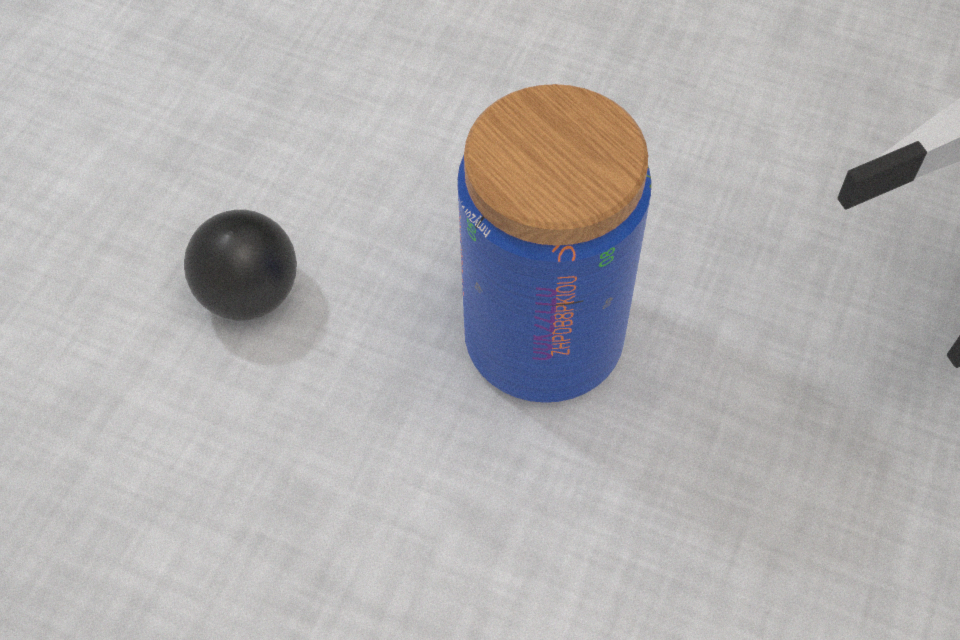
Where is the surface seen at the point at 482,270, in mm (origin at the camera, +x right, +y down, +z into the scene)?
(1, -21, 524)

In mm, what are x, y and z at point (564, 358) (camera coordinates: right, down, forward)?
(39, 18, 564)

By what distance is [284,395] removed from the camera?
0.613 meters

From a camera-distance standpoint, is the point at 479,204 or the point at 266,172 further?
the point at 266,172

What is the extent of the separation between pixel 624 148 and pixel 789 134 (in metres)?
0.233

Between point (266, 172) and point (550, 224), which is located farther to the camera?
point (266, 172)

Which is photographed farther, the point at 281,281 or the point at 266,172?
the point at 266,172

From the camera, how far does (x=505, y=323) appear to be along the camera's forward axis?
547 mm

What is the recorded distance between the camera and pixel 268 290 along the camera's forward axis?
60.2cm

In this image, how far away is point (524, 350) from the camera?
0.560 meters

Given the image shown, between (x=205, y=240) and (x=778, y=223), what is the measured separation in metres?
0.307

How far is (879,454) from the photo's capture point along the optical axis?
592 mm

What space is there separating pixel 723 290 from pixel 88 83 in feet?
1.286

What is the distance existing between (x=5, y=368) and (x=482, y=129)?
0.292 metres

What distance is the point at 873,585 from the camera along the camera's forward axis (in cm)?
55.9

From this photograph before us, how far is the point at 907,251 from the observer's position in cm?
65.3

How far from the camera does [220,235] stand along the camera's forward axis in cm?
59.5

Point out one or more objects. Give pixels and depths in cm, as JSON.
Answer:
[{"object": "jar", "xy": [550, 238], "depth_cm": 48.5}]
